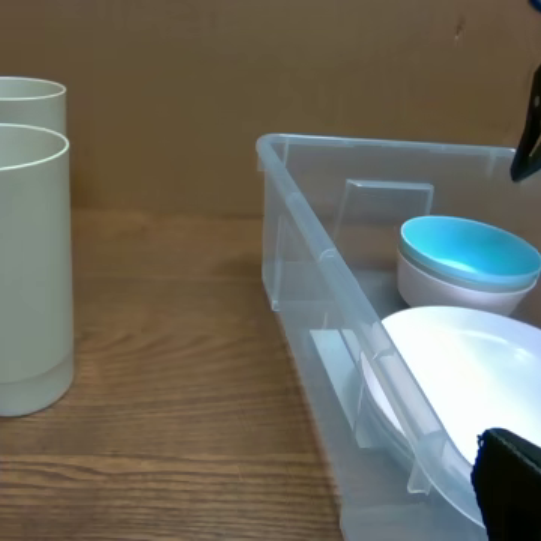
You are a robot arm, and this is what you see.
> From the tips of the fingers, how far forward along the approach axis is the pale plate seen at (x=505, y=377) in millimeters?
210mm along the approach axis.
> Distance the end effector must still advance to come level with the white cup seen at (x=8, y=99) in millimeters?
304mm or so.
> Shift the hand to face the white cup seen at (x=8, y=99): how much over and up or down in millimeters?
Move 170mm left and 29mm up.
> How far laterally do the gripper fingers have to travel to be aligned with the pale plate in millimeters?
Roughly 192mm right.
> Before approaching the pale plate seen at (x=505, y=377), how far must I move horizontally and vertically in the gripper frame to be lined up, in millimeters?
Go 192mm right and 150mm down.
